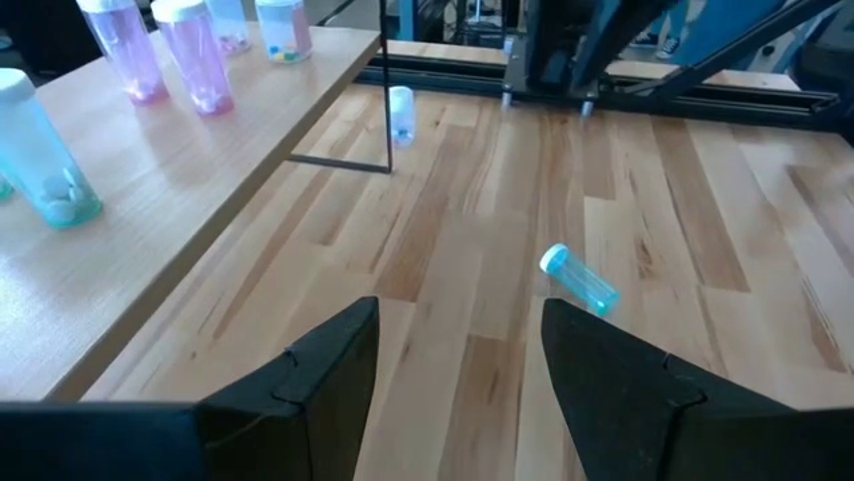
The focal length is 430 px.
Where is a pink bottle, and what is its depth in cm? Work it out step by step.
Position in the image: (203, 47)
Edges: (175, 63), (218, 45)
Apparent size = sqrt((218 - 175)^2 + (63 - 45)^2) = 47 px
Real size ≈ 2.6 cm
Depth = focal length * real size / apparent size = 430 * 2.6 / 47 = 23.8 cm
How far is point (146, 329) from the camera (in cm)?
32.3
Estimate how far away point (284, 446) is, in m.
0.049
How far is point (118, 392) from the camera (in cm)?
28.8
